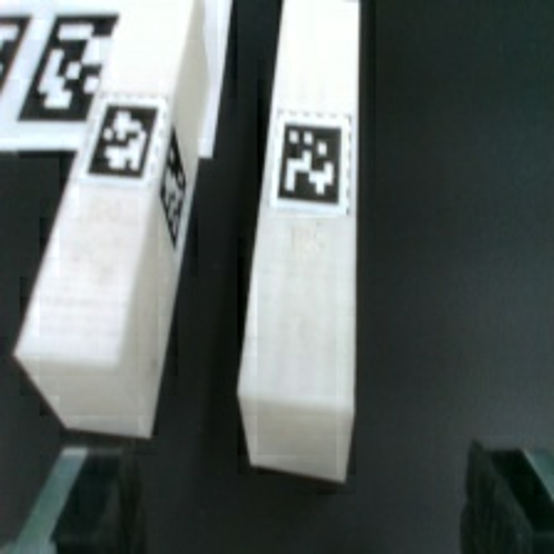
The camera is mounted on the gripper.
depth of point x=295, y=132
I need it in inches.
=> 5.2 in, roughly.
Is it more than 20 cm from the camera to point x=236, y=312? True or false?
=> False
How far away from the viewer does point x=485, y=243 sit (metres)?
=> 0.152 m or so.
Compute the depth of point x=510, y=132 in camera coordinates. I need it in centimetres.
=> The depth is 17.0 cm.
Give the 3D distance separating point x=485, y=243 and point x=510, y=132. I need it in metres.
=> Straight line: 0.040 m.
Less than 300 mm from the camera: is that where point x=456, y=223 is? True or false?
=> True
